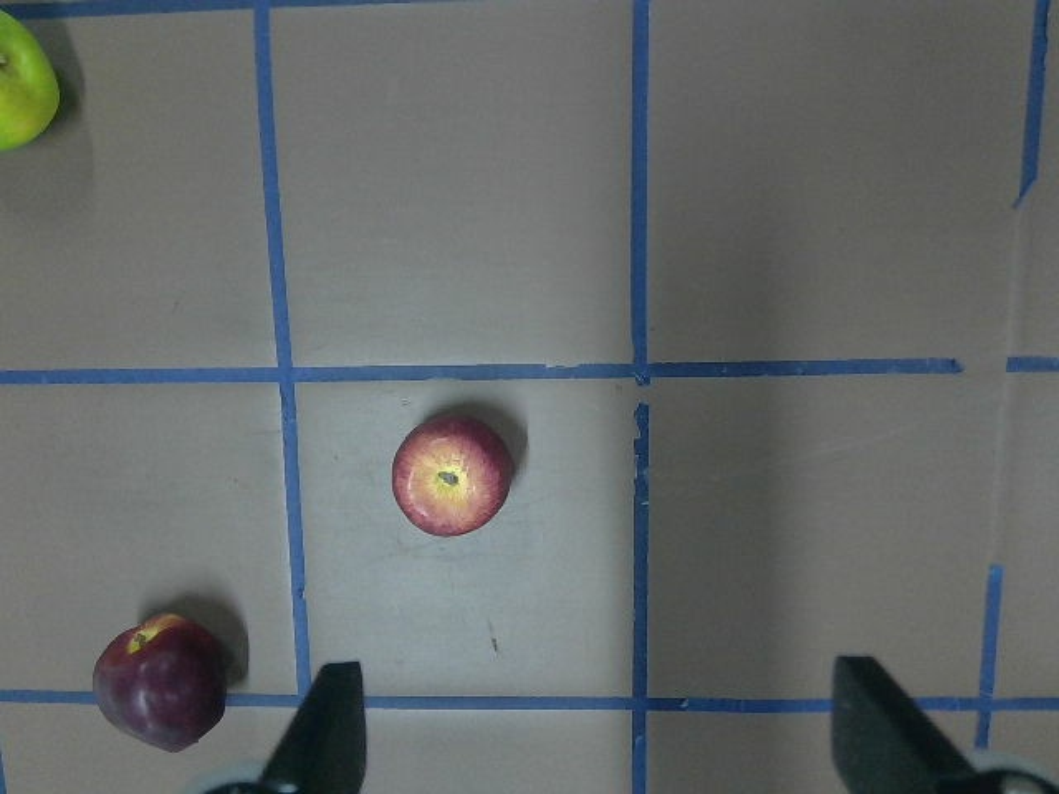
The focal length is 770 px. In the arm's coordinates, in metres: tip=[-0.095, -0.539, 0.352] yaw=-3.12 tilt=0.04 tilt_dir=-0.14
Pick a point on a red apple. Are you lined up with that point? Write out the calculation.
Red apple: pixel (452, 477)
Going straight down, the gripper lands at: (575, 427)
Offset right in the picture ≈ -0.075 m
Offset up in the picture ≈ -0.020 m
Picture right, in the arm's axes = (cos(yaw), sin(yaw)) = (cos(-3.12), sin(-3.12)) = (-1.000, -0.022)
Picture up, in the arm's axes = (-sin(yaw), cos(yaw)) = (0.022, -1.000)
Move = offset right × picture right + offset up × picture up = -0.075 × (-1.000, -0.022) + (-0.020) × (0.022, -1.000) = (0.075, 0.022) m
Goal = tip + move = (-0.095, -0.539) + (0.075, 0.022) = (-0.020, -0.517) m
Distance to move = √(0.075² + 0.022²) = 0.078 m
Lined up (within 0.02 m)? 0.078 ≥ 0.02, so no
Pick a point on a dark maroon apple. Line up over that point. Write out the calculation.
Dark maroon apple: pixel (161, 685)
Going straight down, the gripper lands at: (575, 427)
Offset right in the picture ≈ -0.268 m
Offset up in the picture ≈ -0.154 m
Picture right, in the arm's axes = (cos(yaw), sin(yaw)) = (cos(-3.12), sin(-3.12)) = (-1.000, -0.022)
Picture up, in the arm's axes = (-sin(yaw), cos(yaw)) = (0.022, -1.000)
Move = offset right × picture right + offset up × picture up = -0.268 × (-1.000, -0.022) + (-0.154) × (0.022, -1.000) = (0.265, 0.160) m
Goal = tip + move = (-0.095, -0.539) + (0.265, 0.160) = (0.170, -0.379) m
Distance to move = √(0.265² + 0.160²) = 0.310 m
Already lined up (within 0.02 m)? 0.310 ≥ 0.02, so no
